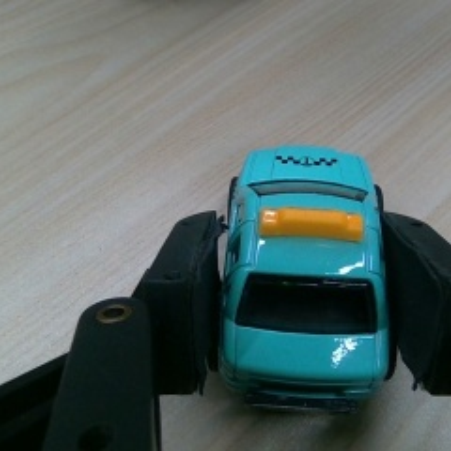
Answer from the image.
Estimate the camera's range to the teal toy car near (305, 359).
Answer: Its depth is about 7.3 centimeters.
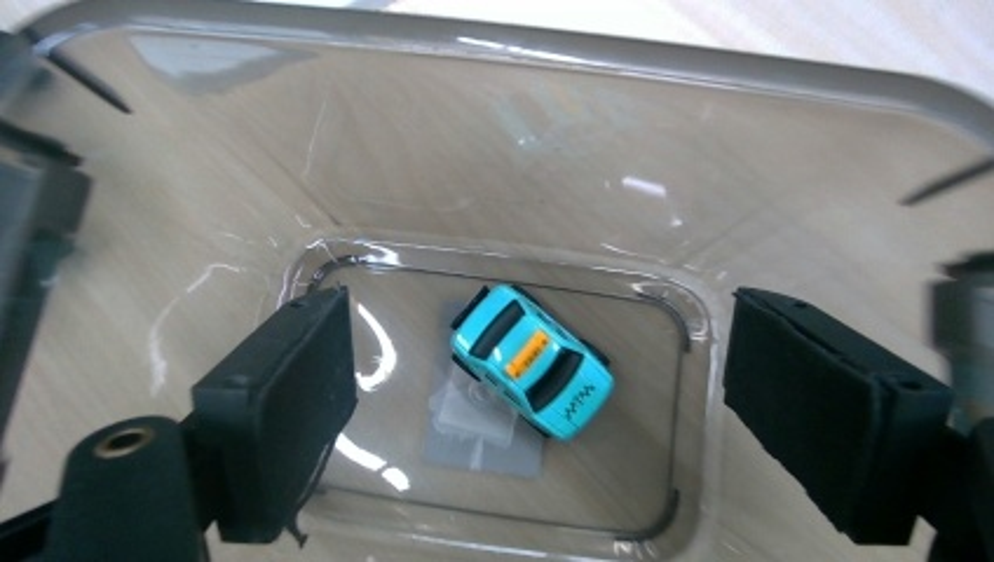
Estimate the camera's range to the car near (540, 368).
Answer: Its depth is about 18.9 centimeters.
